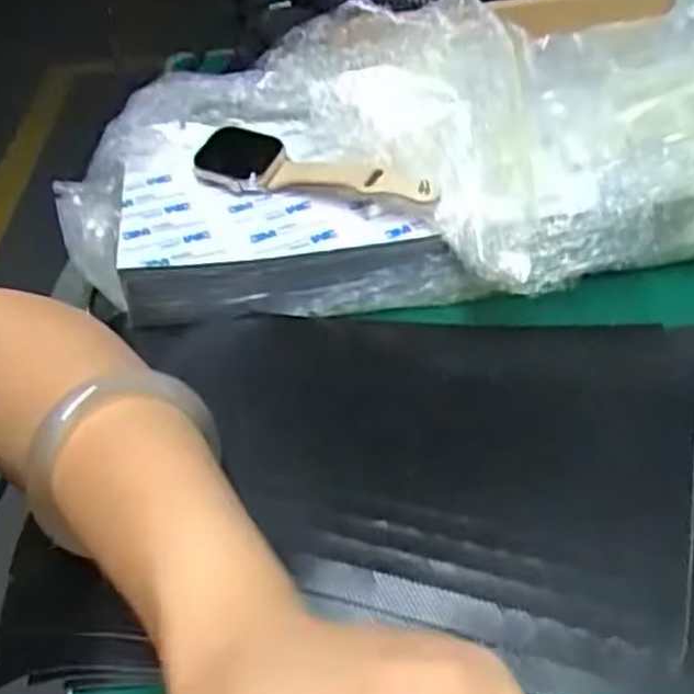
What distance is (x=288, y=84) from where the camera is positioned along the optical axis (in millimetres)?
403

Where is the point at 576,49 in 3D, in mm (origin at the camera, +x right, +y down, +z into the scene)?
(125, -161, 426)

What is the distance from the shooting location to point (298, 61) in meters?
0.408

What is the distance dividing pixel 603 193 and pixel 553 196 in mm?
23

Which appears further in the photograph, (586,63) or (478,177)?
(586,63)

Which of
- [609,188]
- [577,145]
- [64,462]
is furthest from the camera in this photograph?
[577,145]

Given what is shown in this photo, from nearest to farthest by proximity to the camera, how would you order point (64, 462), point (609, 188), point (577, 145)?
point (64, 462)
point (609, 188)
point (577, 145)

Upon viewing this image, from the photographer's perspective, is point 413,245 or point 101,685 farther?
point 413,245

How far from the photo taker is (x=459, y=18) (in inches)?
16.18

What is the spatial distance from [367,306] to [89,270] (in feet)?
0.467

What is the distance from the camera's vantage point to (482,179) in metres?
0.360

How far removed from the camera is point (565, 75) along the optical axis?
16.48 inches

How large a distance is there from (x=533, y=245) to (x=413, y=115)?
0.306 feet

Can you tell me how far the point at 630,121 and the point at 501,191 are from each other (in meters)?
0.085

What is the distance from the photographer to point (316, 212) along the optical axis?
37.7 cm

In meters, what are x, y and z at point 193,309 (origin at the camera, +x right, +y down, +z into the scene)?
(-0.071, -0.017, 0.368)

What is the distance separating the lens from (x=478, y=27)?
41.0cm

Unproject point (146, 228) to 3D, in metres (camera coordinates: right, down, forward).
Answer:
(-0.094, -0.055, 0.374)

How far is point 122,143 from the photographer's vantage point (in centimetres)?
41.6

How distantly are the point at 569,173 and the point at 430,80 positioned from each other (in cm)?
8.4

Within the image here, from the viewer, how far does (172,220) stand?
0.376m

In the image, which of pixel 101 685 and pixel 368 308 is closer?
pixel 101 685
